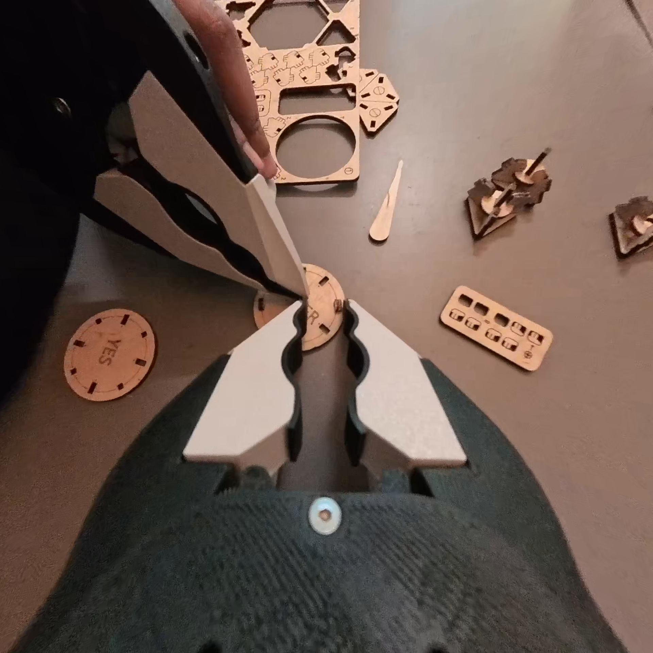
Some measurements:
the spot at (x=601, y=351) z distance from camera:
6 in
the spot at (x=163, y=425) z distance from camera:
3 in
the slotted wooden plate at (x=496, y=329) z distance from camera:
6 in
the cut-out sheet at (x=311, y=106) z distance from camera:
8 in
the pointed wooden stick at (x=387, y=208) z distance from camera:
7 in
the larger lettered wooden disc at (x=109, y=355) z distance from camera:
6 in
